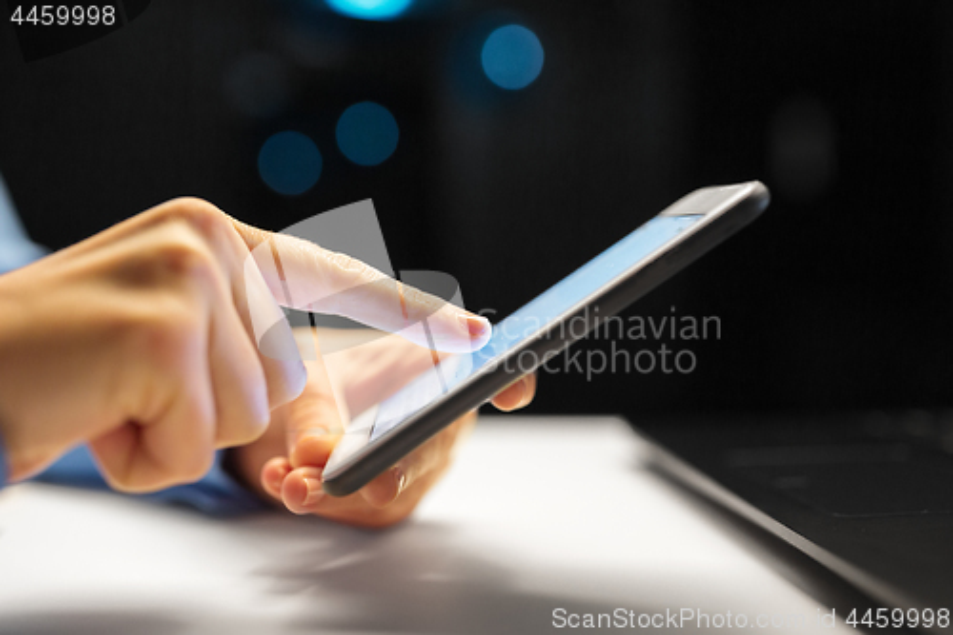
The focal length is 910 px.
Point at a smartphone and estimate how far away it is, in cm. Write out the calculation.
Location: (540, 330)
Edges: (323, 479), (757, 182)
Size in the image = sqrt((757 - 323)^2 + (479 - 182)^2) = 526 px
Actual size: about 13.5 cm
Depth = focal length * actual size / size in the image = 910 * 13.5 / 526 = 23.4 cm
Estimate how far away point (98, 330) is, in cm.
20.3
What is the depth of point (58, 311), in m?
0.204
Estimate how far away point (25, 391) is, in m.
0.200
